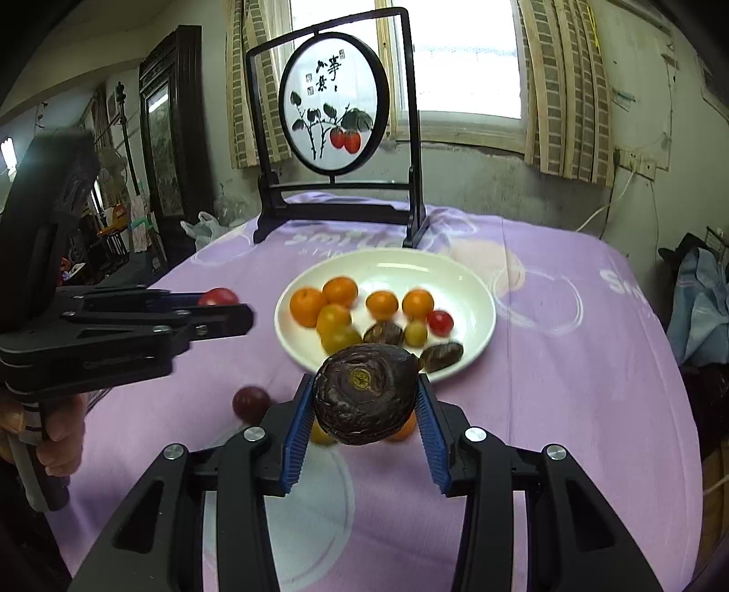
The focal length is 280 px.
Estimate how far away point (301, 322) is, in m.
0.322
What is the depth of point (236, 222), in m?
1.375
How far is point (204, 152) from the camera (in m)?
1.272
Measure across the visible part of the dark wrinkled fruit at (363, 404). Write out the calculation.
True span: about 4.4 cm
Endpoints: (361, 445), (368, 342)
Span in the image = sqrt((368 - 361)^2 + (445 - 342)^2) = 103 px
